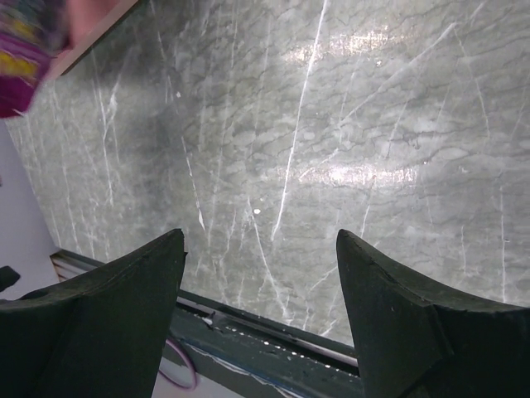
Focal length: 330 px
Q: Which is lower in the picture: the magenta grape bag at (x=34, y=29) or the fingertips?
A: In the picture, the fingertips appear lower than the magenta grape bag at (x=34, y=29).
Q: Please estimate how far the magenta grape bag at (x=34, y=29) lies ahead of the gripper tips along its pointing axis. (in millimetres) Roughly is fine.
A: Close to 138 mm.
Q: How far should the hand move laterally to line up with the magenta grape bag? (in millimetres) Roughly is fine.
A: That's 152 mm left.
